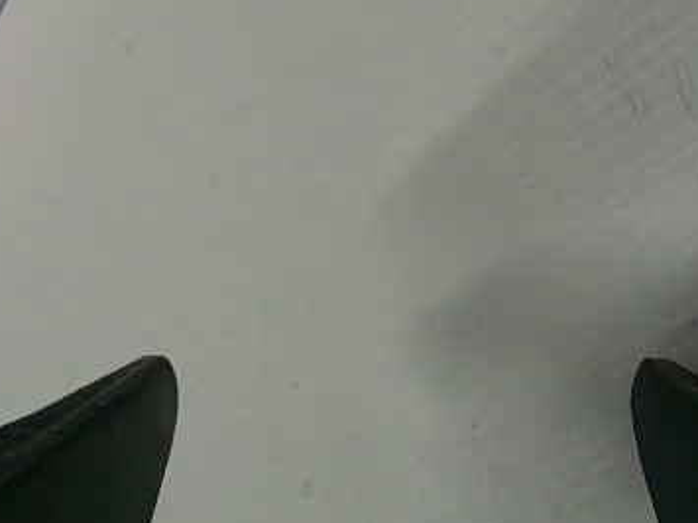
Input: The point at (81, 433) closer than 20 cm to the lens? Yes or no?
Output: yes
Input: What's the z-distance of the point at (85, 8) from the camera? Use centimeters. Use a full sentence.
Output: From the lens, the point at (85, 8) is about 31.8 cm away.
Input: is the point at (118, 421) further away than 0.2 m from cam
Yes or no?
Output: no
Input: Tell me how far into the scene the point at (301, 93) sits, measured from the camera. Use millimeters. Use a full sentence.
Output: In this image, the depth of the point at (301, 93) is roughly 221 mm.
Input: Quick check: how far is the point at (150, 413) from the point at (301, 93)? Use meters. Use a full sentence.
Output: Taking depth into account, the point at (150, 413) and the point at (301, 93) are 0.113 m apart.
